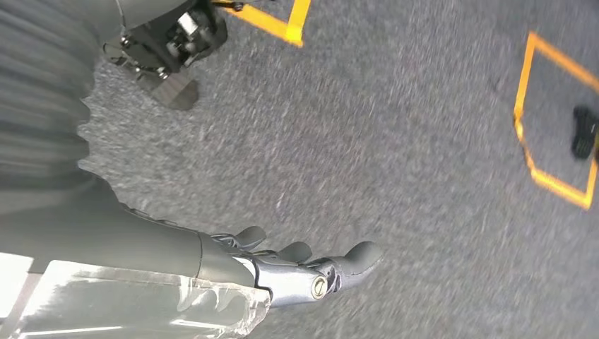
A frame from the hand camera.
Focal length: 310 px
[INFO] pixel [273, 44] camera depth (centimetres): 63.7
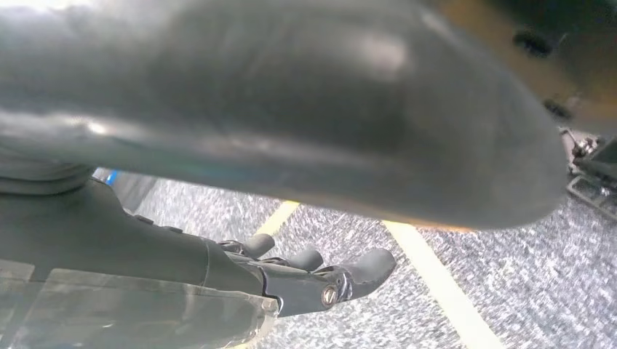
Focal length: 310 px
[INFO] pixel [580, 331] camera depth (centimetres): 45.2
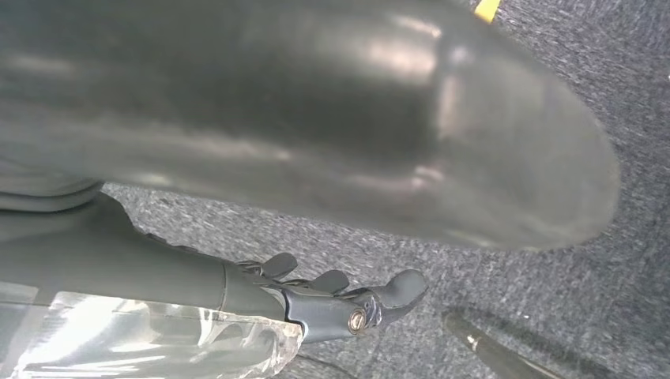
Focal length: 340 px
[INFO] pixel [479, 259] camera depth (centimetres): 71.7
